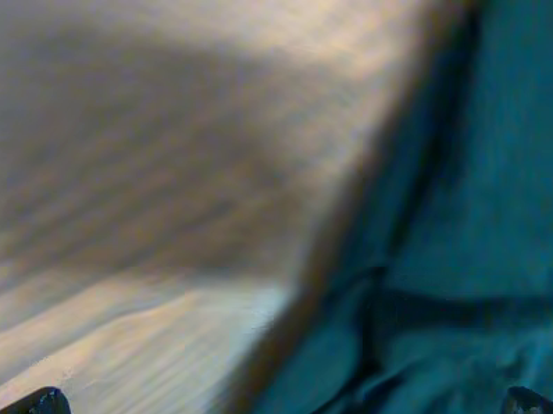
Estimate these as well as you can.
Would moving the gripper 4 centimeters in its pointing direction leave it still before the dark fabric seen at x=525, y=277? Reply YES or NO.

YES.

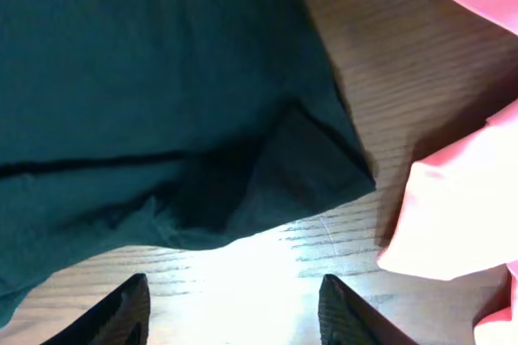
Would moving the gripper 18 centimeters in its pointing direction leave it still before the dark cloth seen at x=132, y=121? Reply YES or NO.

NO.

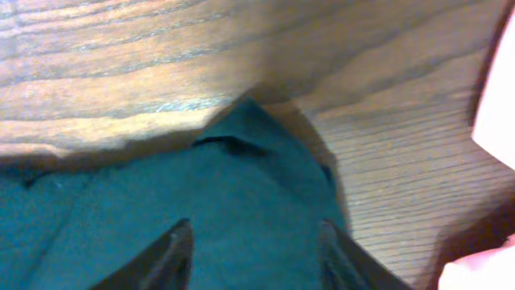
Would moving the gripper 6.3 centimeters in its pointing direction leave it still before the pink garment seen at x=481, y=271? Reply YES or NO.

NO.

